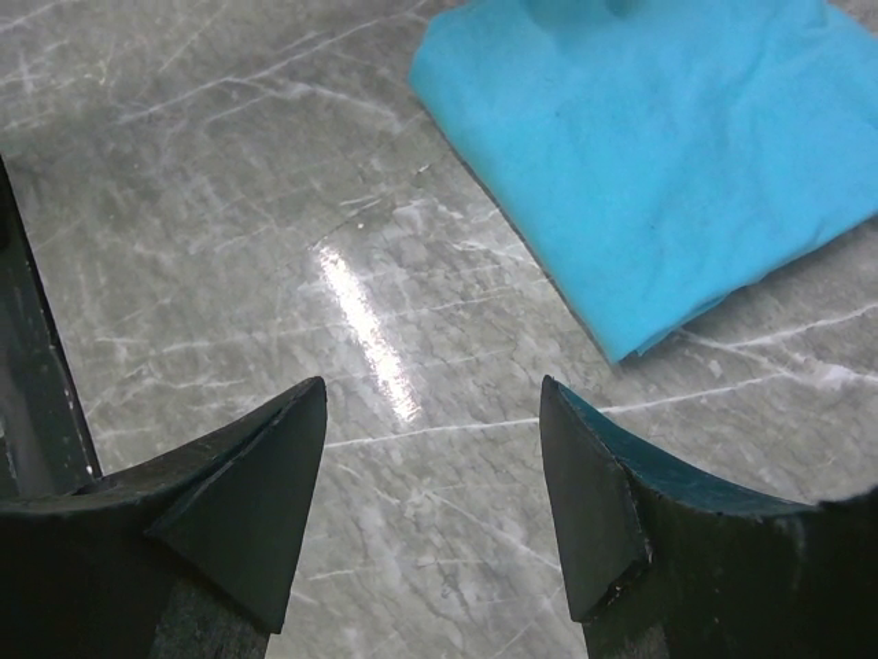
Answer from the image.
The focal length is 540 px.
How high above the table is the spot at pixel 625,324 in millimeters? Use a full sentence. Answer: Measured up from the table, the spot at pixel 625,324 is at 31 millimeters.
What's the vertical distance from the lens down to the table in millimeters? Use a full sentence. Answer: The camera is 313 millimeters above the table.
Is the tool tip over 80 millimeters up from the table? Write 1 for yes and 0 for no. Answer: 1
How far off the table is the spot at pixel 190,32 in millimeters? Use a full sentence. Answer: Relative to the table, the height of the spot at pixel 190,32 is 0 millimeters.
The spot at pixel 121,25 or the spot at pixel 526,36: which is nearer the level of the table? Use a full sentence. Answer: Of the spot at pixel 121,25 and the spot at pixel 526,36, the spot at pixel 121,25 is lower.
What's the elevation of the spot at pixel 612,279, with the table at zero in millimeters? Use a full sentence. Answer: The spot at pixel 612,279 is 29 millimeters above the table.
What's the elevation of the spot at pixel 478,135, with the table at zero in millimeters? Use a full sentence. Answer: Measured up from the table, the spot at pixel 478,135 is at 25 millimeters.
